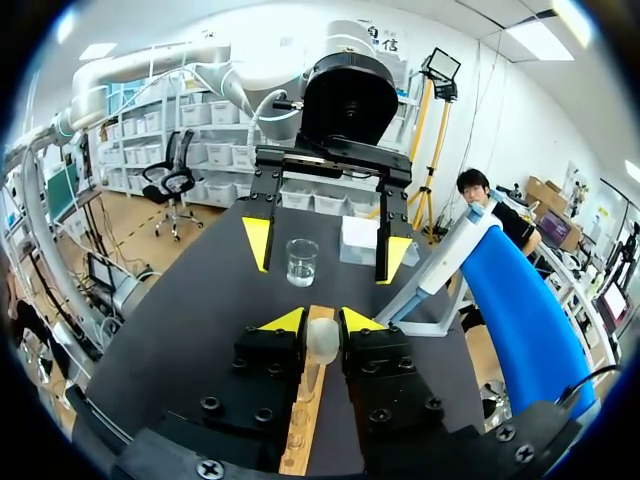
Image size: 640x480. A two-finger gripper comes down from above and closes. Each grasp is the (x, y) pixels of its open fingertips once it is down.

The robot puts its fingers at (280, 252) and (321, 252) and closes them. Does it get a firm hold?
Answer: Yes

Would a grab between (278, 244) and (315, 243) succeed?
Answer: No

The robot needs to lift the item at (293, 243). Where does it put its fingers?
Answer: [[281, 257], [322, 261]]

